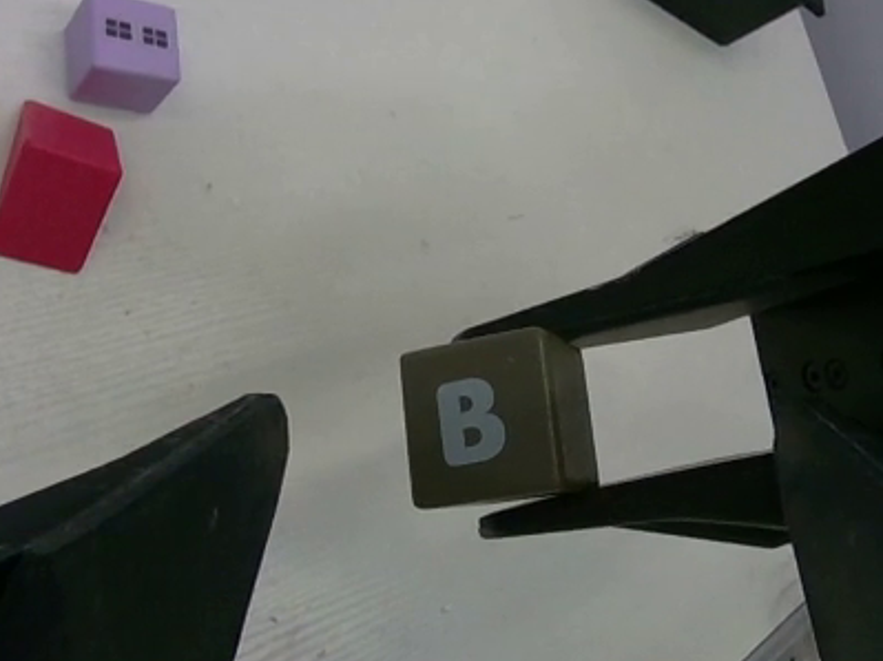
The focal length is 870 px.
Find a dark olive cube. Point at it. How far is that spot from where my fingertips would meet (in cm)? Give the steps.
Where the fingertips would meet: at (521, 454), depth ~ 14.8 cm
Dark olive cube: at (499, 403), depth ~ 15.4 cm
Ahead = object depth - fingertip depth = 15.4 - 14.8 = 0.6 cm
Right of the fingertips ~ -0.4 cm
Down from the fingertips ~ -0.8 cm
Total distance = sqrt(ahead**2 + right**2 + down**2) = sqrt(0.6**2 + (-0.4)**2 + (-0.8)**2) = 1.1 cm
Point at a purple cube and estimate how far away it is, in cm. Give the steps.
Position in the image: (120, 40)
Edge pixels: (67, 41), (178, 63)
Apparent span = sqrt((178 - 67)**2 + (63 - 41)**2) = 113 px
Actual span ~ 3.8 cm
Distance from the camera = focal length * actual span / apparent span = 870 * 3.8 / 113 = 29.3 cm
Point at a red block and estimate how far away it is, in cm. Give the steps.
Position in the image: (60, 182)
Edge pixels: (38, 263), (78, 118)
Apparent span = sqrt((78 - 38)**2 + (263 - 118)**2) = 150 px
Actual span ~ 5.2 cm
Distance from the camera = focal length * actual span / apparent span = 870 * 5.2 / 150 = 30.2 cm
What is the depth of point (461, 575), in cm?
37.1
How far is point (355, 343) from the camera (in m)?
0.363
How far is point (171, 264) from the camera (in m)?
0.318
